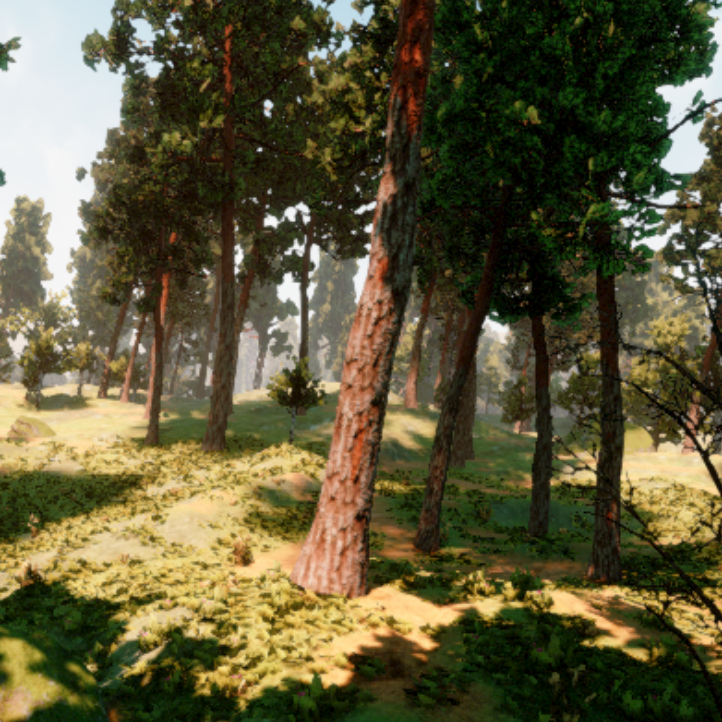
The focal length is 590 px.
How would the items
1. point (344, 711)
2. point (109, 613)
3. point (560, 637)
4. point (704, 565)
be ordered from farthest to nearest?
point (704, 565) → point (109, 613) → point (560, 637) → point (344, 711)

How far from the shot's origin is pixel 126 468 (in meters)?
31.1

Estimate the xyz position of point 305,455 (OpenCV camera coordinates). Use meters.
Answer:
(-3.16, 5.10, 31.64)

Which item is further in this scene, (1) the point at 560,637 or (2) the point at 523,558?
(2) the point at 523,558

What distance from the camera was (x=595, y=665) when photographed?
1002 cm

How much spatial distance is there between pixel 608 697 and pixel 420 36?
13341mm

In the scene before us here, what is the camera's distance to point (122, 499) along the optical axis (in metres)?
25.2

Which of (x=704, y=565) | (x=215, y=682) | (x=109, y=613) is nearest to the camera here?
(x=215, y=682)

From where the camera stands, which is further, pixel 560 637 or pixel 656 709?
pixel 560 637

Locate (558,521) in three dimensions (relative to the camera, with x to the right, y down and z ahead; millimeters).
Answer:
(9079, 7662, 29684)

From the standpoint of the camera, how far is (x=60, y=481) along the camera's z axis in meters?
28.8

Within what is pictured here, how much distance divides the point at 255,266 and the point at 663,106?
3519 centimetres

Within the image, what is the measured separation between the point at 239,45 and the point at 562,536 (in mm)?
31847

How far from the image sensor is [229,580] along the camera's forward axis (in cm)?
1392

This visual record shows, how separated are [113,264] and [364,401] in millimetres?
49996

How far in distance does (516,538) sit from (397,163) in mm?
16124

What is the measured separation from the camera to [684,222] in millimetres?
53895

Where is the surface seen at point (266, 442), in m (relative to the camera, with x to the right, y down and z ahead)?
(-6.48, 5.47, 38.90)

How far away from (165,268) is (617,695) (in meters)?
37.0

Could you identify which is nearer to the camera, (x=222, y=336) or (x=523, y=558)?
(x=523, y=558)

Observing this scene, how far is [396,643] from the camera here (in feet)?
35.1

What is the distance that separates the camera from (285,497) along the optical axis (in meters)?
23.1

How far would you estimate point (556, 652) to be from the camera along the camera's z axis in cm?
1002
